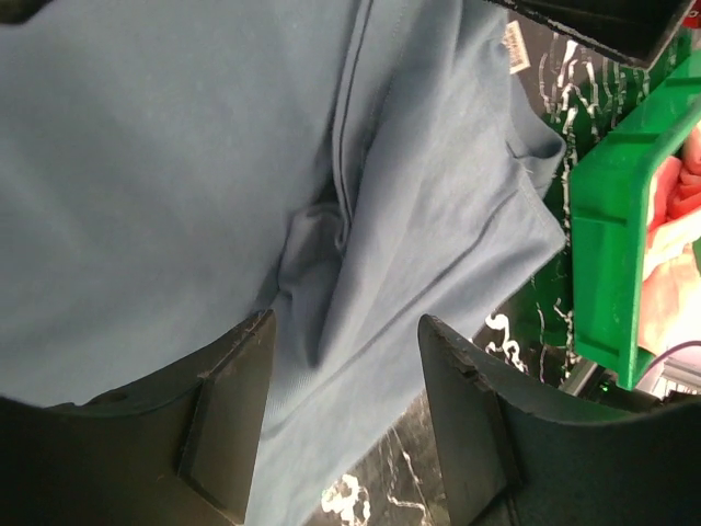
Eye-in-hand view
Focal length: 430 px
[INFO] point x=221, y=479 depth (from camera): 9 centimeters.
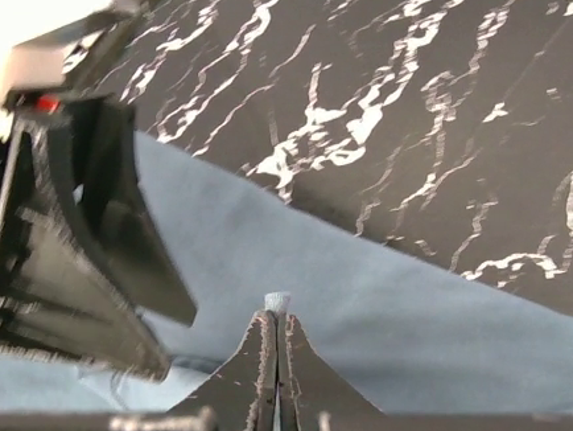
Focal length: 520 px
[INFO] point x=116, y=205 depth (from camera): 26 centimeters.
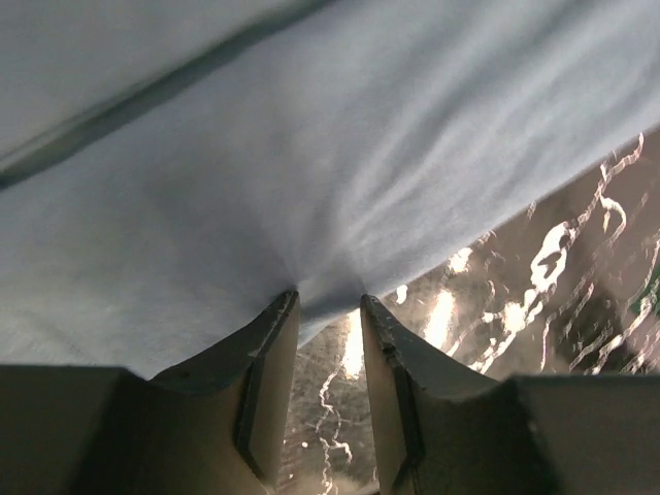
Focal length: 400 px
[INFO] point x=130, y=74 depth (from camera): 9 centimeters.
